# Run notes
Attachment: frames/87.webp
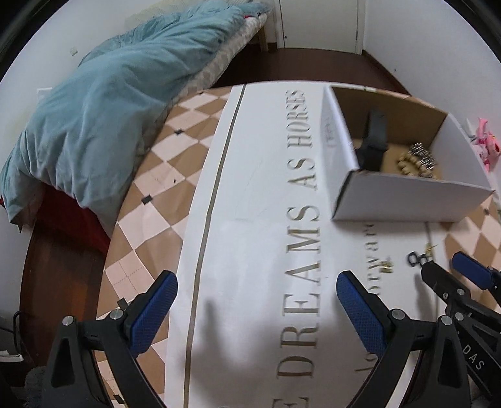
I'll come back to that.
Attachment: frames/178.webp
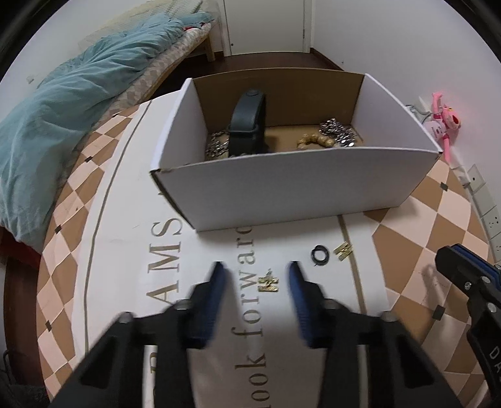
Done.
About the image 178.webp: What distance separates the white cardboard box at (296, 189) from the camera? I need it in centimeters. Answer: 11.0 cm.
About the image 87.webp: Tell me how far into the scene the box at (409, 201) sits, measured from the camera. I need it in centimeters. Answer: 12.2 cm.
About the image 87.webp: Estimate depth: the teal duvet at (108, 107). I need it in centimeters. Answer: 18.8 cm.
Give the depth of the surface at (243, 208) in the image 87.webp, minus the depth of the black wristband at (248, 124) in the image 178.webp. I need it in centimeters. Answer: 5.1 cm.
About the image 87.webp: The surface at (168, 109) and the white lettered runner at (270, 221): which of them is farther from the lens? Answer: The surface at (168, 109).
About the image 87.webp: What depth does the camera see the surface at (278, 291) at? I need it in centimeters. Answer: 14.5 cm.
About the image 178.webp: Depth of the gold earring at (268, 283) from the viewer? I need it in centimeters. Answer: 12.2 cm.
